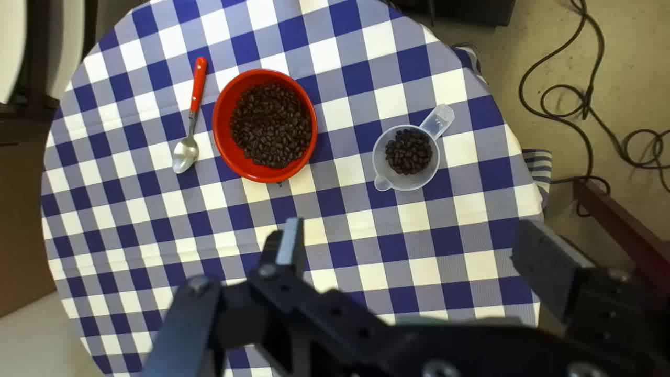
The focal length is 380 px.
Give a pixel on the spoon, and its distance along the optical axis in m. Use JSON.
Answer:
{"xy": [199, 92], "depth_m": 0.619}

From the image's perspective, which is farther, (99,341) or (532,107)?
(532,107)

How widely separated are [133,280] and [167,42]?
44.9cm

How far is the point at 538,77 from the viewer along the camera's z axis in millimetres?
1057

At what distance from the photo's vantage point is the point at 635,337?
3.45 inches

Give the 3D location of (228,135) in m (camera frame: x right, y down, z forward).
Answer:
(-0.161, -0.081, 0.586)

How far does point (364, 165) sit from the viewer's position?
1.893ft

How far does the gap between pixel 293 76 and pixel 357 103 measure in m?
0.108

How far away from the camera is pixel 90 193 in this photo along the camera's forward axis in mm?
727

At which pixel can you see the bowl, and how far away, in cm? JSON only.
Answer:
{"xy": [223, 149], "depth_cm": 57.4}

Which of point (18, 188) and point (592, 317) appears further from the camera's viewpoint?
point (18, 188)

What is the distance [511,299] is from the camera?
0.558m

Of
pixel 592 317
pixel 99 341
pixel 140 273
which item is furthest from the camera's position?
pixel 99 341

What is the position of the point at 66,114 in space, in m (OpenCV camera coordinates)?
(-0.491, -0.134, 0.704)

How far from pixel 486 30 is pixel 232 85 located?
0.821 meters

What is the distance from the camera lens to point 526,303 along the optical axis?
21.78 inches

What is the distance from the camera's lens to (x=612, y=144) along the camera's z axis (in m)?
1.042

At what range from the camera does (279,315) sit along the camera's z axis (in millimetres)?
102

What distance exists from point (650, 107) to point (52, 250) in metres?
1.460
